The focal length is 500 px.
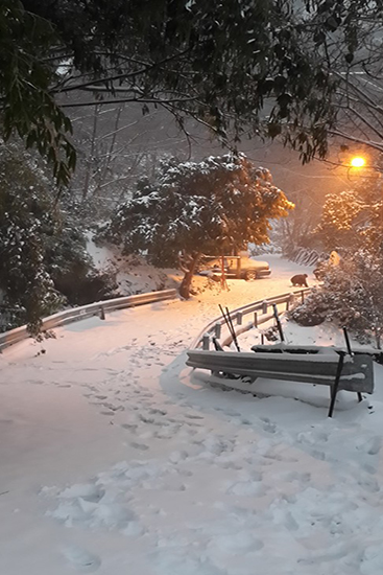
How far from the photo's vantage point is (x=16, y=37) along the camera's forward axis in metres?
3.48

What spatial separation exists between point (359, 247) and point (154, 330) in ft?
35.7

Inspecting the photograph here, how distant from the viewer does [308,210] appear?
56.2m

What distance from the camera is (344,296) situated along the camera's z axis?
20.4 metres

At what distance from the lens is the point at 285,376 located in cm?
742

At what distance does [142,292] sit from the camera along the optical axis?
27.4 m

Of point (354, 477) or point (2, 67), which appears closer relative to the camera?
point (2, 67)

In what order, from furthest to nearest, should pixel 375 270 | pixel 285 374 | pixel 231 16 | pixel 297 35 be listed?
pixel 375 270, pixel 285 374, pixel 297 35, pixel 231 16

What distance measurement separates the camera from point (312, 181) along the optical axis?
53450 millimetres

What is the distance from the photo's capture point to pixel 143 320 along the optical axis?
20232mm

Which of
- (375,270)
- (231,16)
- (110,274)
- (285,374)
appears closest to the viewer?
(231,16)

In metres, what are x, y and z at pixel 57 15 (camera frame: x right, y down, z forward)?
(-1.33, -2.70, 4.99)

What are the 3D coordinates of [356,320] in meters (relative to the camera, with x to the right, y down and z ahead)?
(6.57, 1.31, 20.01)

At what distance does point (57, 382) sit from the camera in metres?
10.1

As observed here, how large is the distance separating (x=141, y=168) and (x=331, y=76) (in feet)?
148

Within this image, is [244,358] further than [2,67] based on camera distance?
Yes

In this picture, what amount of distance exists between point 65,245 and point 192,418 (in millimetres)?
15512

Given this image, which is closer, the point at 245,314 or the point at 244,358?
the point at 244,358

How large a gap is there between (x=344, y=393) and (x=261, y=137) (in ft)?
12.1

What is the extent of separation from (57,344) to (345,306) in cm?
1153

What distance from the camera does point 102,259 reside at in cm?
2760

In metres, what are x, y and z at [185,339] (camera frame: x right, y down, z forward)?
(-0.20, 1.70, 16.55)

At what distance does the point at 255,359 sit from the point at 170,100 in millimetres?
4086
